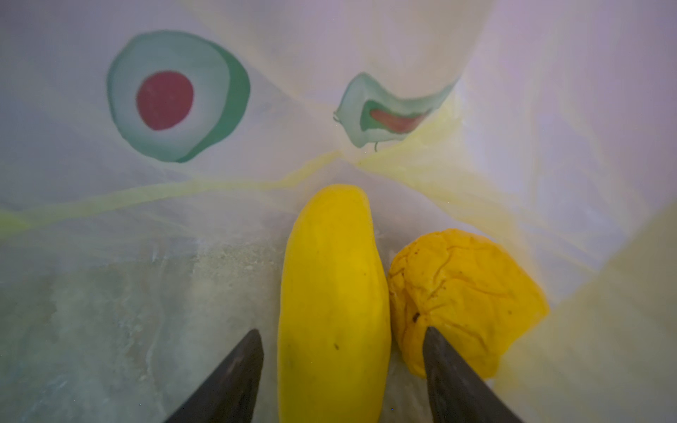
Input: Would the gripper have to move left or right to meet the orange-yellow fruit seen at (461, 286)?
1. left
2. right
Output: 2
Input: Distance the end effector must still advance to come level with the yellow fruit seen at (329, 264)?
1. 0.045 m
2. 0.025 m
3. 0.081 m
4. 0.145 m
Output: 2
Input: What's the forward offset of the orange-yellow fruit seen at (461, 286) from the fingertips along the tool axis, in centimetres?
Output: 2.1 cm
